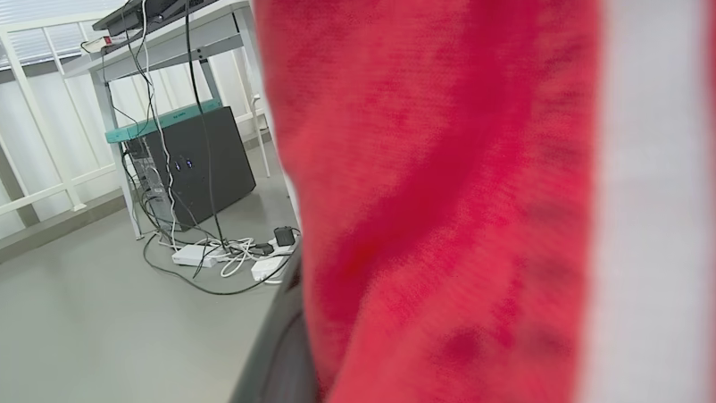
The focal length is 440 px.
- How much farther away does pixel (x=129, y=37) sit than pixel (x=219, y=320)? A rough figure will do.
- 0.2 meters.
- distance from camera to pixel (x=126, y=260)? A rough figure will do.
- 1.8 meters.
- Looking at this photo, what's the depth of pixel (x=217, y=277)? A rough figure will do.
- 1.4 meters.
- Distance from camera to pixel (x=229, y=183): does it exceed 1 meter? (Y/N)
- Y.
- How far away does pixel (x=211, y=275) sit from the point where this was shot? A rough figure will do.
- 1.5 meters.
